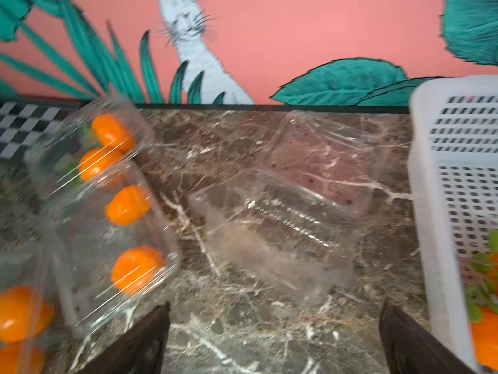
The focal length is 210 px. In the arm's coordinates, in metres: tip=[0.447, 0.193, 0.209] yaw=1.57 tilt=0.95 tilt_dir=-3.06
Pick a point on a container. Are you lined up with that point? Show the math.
Container: pixel (91, 243)
Going straight down, the gripper lands at: (291, 314)
Error right in the image ≈ -0.310 m
Error up in the image ≈ 0.086 m
Image right, in the arm's axes = (cos(yaw), sin(yaw)) = (cos(1.57), sin(1.57)) = (0.001, 1.000)
Image up, in the arm's axes = (-sin(yaw), cos(yaw)) = (-1.000, 0.001)
Move = error right · image right + error up · image up = -0.310 · (0.001, 1.000) + 0.086 · (-1.000, 0.001) = (-0.086, -0.310) m
New position = tip + move = (0.447, 0.193) + (-0.086, -0.310) = (0.361, -0.117) m
Distance to move = √((-0.086)² + (-0.310)²) = 0.322 m
Lined up (within 0.02 m)? 0.322 ≥ 0.02, so no
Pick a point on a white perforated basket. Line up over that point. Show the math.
White perforated basket: pixel (494, 169)
Going straight down, the gripper lands at: (291, 314)
Error right in the image ≈ 0.299 m
Error up in the image ≈ 0.177 m
Image right, in the arm's axes = (cos(yaw), sin(yaw)) = (cos(1.57), sin(1.57)) = (0.001, 1.000)
Image up, in the arm's axes = (-sin(yaw), cos(yaw)) = (-1.000, 0.001)
Move = error right · image right + error up · image up = 0.299 · (0.001, 1.000) + 0.177 · (-1.000, 0.001) = (-0.177, 0.299) m
New position = tip + move = (0.447, 0.193) + (-0.177, 0.299) = (0.270, 0.492) m
Distance to move = √((-0.177)² + 0.299²) = 0.347 m
Lined up to begin with (within 0.02 m)? 0.347 ≥ 0.02, so no
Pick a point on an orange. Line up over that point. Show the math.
Orange: pixel (139, 263)
Going straight down, the gripper lands at: (291, 314)
Error right in the image ≈ -0.185 m
Error up in the image ≈ 0.049 m
Image right, in the arm's axes = (cos(yaw), sin(yaw)) = (cos(1.57), sin(1.57)) = (0.001, 1.000)
Image up, in the arm's axes = (-sin(yaw), cos(yaw)) = (-1.000, 0.001)
Move = error right · image right + error up · image up = -0.185 · (0.001, 1.000) + 0.049 · (-1.000, 0.001) = (-0.049, -0.185) m
New position = tip + move = (0.447, 0.193) + (-0.049, -0.185) = (0.398, 0.008) m
Distance to move = √((-0.049)² + (-0.185)²) = 0.191 m
Lined up to begin with (within 0.02 m)? 0.191 ≥ 0.02, so no
